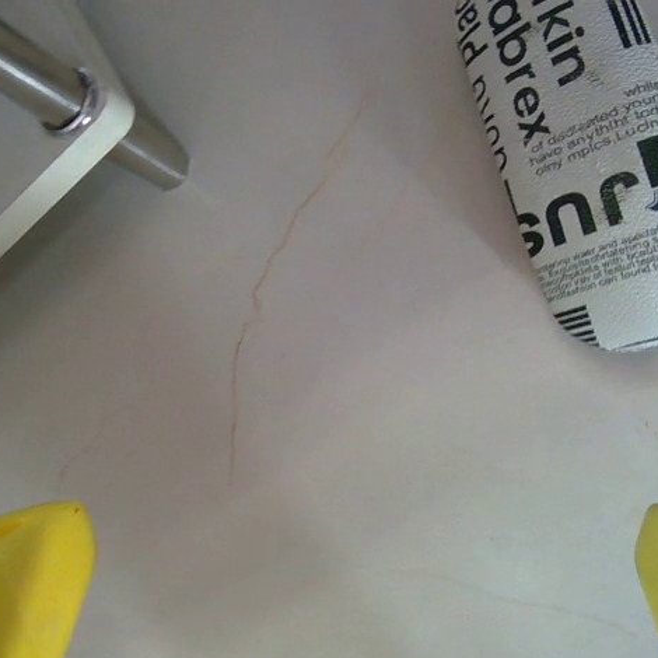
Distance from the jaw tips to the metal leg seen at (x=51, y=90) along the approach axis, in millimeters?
159 millimeters
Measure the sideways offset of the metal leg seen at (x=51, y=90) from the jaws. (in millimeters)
Left by 121 millimeters
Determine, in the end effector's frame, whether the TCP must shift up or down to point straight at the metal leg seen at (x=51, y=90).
Up
